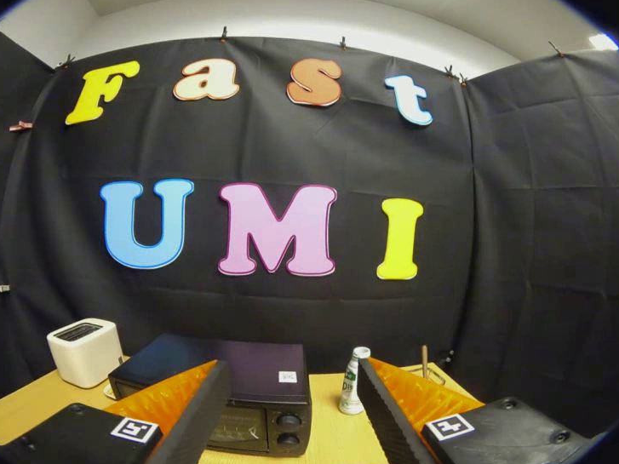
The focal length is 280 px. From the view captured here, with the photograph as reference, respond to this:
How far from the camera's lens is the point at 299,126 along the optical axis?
879 mm

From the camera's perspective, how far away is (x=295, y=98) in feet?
2.92

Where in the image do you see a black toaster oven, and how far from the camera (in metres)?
(247, 392), 0.330 metres

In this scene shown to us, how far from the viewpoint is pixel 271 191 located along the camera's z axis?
2.780 feet

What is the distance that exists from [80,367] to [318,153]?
0.98 metres

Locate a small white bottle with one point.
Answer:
[353,380]

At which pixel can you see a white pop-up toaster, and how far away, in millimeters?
(85, 352), 429 millimeters

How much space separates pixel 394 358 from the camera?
2.953ft

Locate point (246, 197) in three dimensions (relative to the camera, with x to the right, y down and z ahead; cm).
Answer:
(-19.0, -12.0, 82.8)

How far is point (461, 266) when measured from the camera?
38.89 inches

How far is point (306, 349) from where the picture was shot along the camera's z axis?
82.9 cm

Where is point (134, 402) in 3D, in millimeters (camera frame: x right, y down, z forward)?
(-71, 79, 76)

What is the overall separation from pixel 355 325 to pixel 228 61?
1201 mm

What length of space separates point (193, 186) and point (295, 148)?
1.149ft

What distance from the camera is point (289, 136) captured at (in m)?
0.87

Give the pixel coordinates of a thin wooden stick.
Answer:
(423, 360)

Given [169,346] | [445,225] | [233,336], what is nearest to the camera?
[169,346]

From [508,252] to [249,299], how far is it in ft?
3.16

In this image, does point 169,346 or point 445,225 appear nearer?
point 169,346

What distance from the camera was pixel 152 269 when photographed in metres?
0.75

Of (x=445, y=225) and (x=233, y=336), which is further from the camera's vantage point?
(x=445, y=225)
